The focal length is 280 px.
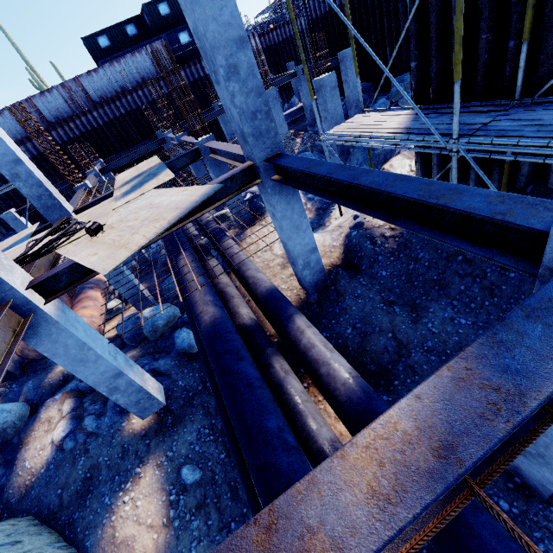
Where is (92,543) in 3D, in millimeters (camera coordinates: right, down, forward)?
(-3489, 5082, 5254)

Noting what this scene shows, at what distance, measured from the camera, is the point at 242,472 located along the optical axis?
3867 millimetres

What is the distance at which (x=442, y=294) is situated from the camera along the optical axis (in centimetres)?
551

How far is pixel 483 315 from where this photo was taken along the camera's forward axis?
496 centimetres

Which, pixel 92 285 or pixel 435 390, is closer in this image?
pixel 435 390

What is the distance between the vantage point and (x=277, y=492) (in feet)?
9.54

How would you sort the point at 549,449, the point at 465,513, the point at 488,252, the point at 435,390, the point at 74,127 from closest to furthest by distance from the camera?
the point at 435,390, the point at 488,252, the point at 549,449, the point at 465,513, the point at 74,127

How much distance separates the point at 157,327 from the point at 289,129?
21076 mm

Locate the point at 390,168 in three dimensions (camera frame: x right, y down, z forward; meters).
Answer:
(3.67, -3.47, 8.85)

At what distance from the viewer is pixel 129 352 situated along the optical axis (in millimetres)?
9414

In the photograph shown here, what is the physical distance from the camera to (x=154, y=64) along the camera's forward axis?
22.8 m

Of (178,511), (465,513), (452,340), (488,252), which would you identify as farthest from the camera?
(178,511)

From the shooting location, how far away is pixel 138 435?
6.75 meters

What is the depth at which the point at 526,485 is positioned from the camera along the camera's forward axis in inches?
127

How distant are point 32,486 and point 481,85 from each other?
42.4 feet

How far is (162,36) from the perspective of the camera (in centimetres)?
2398

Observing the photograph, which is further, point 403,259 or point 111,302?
point 111,302

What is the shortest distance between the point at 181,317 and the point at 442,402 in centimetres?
942

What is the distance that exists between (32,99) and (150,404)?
2867 centimetres

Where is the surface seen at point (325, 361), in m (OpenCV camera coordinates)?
(0.81, 1.42, 4.60)

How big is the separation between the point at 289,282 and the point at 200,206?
3.54 m

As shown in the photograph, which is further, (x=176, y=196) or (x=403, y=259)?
(x=403, y=259)

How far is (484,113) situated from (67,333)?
8592mm
